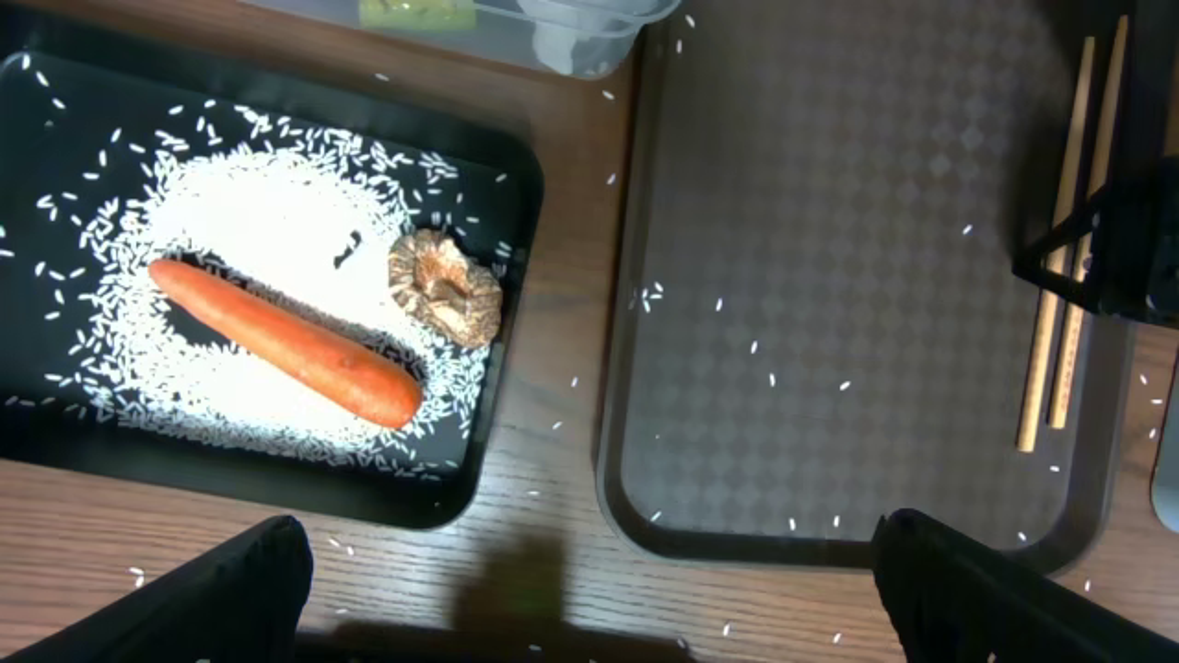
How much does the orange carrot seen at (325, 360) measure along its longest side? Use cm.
roughly 13.9 cm
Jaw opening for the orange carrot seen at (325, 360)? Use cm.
roughly 2.4 cm
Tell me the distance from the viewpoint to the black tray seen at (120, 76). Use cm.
roughly 28.1 cm
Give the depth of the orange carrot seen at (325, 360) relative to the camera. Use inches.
roughly 10.8 in
